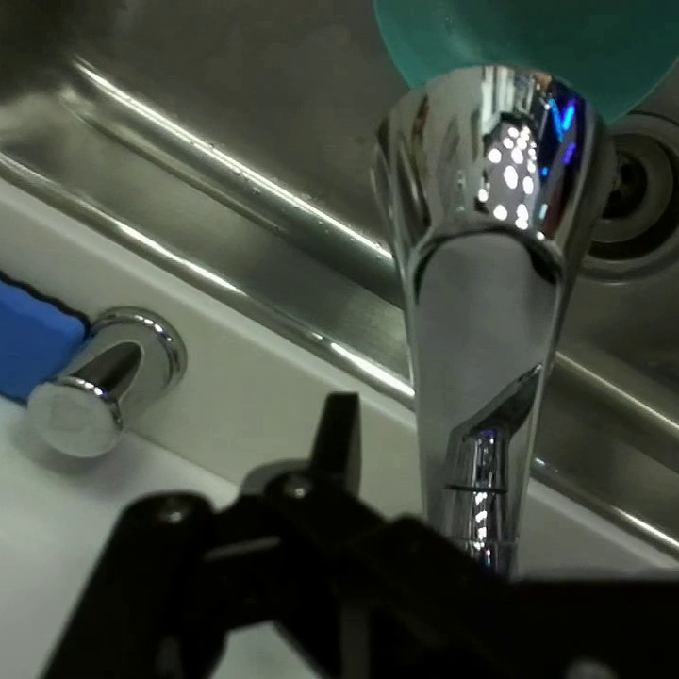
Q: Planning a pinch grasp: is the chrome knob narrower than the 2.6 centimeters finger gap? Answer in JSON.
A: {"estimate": false}
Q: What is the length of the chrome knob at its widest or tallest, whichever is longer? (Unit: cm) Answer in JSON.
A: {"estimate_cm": 8.0}
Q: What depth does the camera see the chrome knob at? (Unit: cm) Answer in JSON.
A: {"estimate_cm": 34.1}
